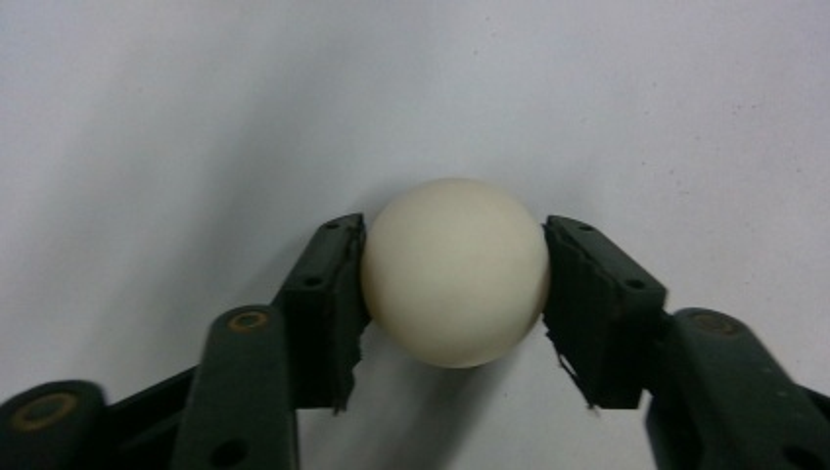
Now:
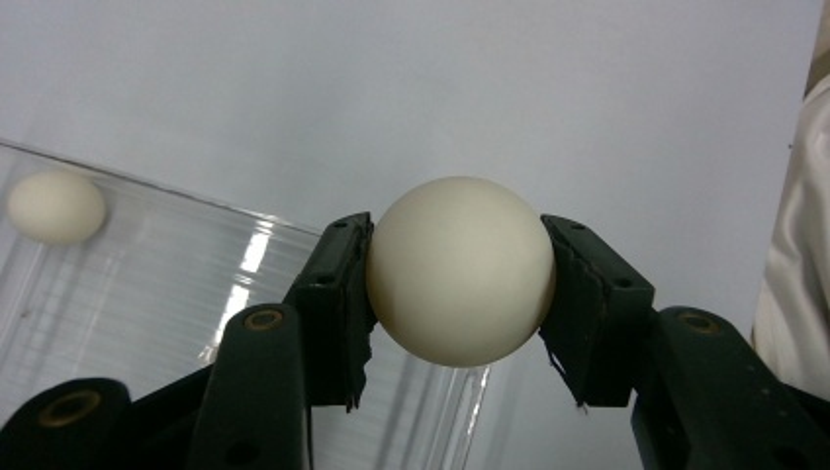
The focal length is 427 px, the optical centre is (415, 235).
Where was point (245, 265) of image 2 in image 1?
out of view
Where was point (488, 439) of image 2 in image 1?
out of view
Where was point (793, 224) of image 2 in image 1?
out of view
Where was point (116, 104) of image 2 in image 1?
out of view
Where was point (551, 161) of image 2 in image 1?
out of view
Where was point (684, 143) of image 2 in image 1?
out of view
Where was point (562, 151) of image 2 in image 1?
out of view
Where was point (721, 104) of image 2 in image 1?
out of view
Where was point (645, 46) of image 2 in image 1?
out of view
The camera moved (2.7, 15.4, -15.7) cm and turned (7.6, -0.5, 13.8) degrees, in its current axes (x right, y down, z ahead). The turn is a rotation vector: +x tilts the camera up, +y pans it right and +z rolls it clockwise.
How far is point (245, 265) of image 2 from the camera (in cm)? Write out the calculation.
Same point in image 1: out of view, so can't triangulate
Depth ~ 24.5 cm
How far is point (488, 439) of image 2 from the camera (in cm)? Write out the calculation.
Same point in image 1: out of view, so can't triangulate
Depth ~ 23.6 cm
